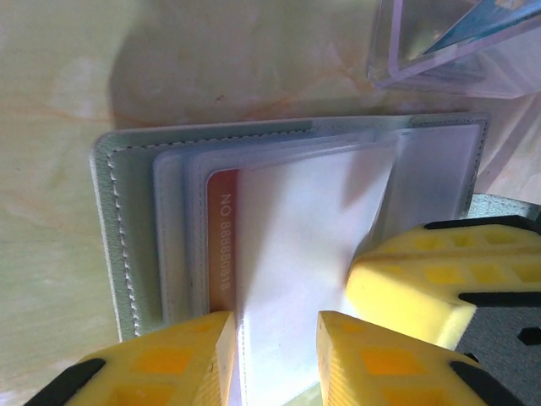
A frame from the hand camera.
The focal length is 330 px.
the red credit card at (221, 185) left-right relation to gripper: left
